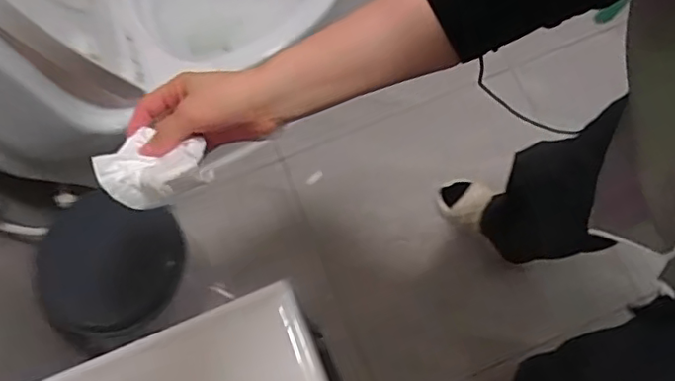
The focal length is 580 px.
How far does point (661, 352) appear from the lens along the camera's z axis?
1.969 feet

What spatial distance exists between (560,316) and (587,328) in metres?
0.055

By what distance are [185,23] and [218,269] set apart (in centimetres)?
51.5

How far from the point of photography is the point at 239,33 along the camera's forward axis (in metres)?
1.183

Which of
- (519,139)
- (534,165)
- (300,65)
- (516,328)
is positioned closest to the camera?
(300,65)

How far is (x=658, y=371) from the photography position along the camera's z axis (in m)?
0.613

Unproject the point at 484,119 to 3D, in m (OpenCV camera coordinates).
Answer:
(0.333, -0.161, 1.304)

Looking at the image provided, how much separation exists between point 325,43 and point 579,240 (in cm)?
63.5

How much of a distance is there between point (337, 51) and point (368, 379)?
2.995 feet

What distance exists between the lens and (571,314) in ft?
3.902

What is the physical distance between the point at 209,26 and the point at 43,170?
0.428m

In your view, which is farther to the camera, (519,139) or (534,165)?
(519,139)

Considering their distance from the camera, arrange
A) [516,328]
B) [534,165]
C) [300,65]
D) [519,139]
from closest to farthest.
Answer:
[300,65] → [534,165] → [516,328] → [519,139]

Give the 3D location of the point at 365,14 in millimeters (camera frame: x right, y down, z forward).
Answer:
(22, -138, 450)

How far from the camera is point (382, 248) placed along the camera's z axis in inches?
51.63

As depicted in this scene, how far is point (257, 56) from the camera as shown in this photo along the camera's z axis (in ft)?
3.258

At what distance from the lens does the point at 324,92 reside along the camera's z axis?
46.9cm

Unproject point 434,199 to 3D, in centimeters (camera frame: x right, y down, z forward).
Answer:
(22.3, 2.0, 132.8)

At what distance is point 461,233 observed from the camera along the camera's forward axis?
123.7 cm

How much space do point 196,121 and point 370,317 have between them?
2.875 ft

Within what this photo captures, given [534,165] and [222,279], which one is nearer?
[534,165]

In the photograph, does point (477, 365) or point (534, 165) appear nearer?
point (534, 165)

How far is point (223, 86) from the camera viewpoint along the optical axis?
0.472 m
